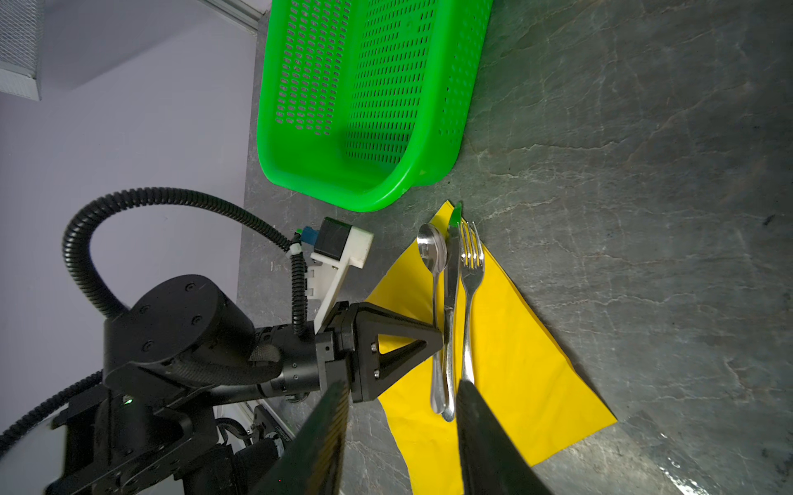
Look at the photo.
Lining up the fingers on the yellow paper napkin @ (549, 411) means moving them 4.3 inches to the right and 4.3 inches down.
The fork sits 6.7 inches from the gripper's fingertips.
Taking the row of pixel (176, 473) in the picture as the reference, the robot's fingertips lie above it.
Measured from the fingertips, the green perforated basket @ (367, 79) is 13.7 inches away.
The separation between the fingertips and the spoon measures 7.1 inches.
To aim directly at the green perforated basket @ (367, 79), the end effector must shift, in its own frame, up.
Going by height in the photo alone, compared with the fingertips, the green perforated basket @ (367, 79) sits higher.
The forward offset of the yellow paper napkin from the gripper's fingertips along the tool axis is 2.6 inches.
